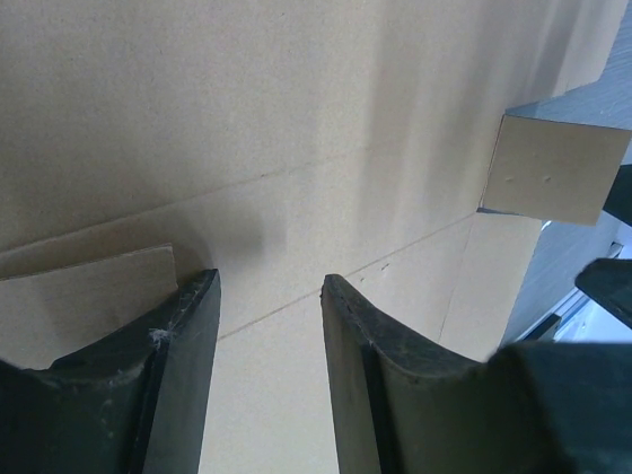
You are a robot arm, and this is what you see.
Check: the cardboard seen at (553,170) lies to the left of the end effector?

No.

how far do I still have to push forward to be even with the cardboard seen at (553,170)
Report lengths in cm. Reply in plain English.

Only counting the approach direction, the cardboard seen at (553,170) is forward of the fingertip plane by 8.9 cm.

